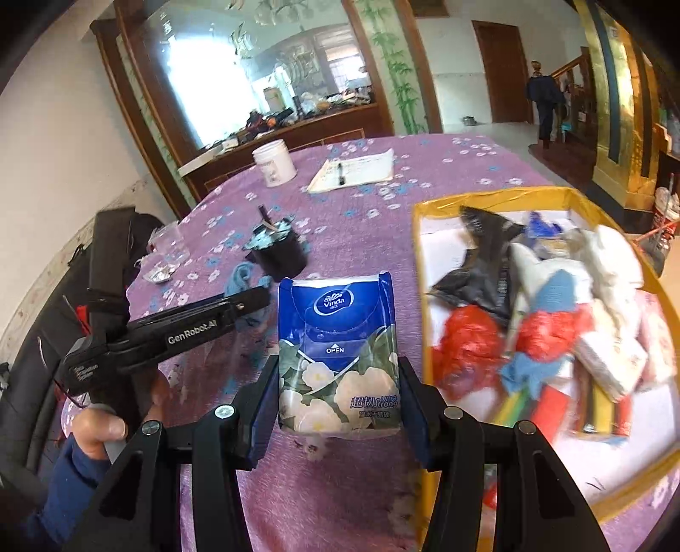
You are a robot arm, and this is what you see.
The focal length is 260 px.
Which has more distance from the camera: point (451, 145) or point (216, 345)? Point (451, 145).
How far from the camera would you say point (301, 209) is? 455 millimetres.
I want to know how far point (301, 209) is from point (451, 145). 425 millimetres.
From the camera, how far is point (505, 154)? 426 millimetres.
From where the camera stands, is point (482, 186) or point (457, 106) closer? Point (482, 186).
